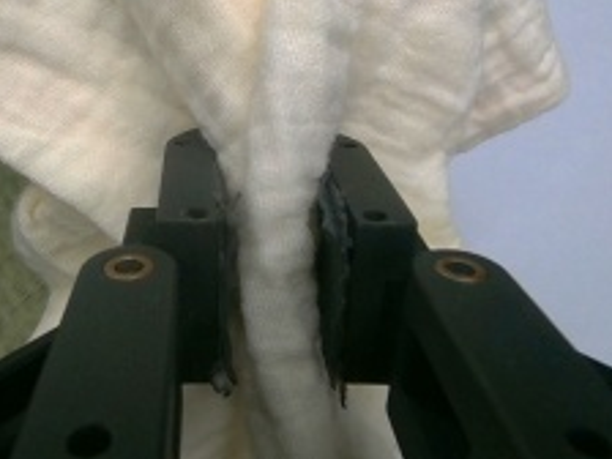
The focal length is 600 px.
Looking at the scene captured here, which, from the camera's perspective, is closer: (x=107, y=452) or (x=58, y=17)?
(x=107, y=452)

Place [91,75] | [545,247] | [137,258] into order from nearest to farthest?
1. [137,258]
2. [91,75]
3. [545,247]

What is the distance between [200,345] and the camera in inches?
3.41

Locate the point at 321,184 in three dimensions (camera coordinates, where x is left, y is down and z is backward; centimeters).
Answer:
(-0.2, -0.8, -10.1)

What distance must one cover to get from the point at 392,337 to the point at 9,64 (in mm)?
97

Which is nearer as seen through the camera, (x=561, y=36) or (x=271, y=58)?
(x=271, y=58)

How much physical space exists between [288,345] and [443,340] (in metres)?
0.036

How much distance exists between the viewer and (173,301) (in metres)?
0.069

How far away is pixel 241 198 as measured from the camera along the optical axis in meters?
0.100

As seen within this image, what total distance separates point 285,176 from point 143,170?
3.9cm

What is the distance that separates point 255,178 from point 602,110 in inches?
13.11

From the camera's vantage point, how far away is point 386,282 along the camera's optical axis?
8.7 centimetres

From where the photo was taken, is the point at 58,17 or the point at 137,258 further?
the point at 58,17

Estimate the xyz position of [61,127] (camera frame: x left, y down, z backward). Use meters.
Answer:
(0.053, -0.022, -0.121)

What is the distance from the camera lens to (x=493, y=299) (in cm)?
7.5

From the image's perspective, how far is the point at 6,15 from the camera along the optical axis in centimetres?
11.5

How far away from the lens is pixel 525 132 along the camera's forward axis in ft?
1.198

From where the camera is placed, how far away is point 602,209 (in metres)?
0.364

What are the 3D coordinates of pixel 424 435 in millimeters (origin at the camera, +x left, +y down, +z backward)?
(-14, 25, -78)

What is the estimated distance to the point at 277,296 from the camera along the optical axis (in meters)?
0.099

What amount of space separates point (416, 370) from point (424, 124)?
6.9 cm

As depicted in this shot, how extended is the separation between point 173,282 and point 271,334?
31mm

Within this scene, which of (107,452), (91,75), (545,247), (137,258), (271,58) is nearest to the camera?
(107,452)
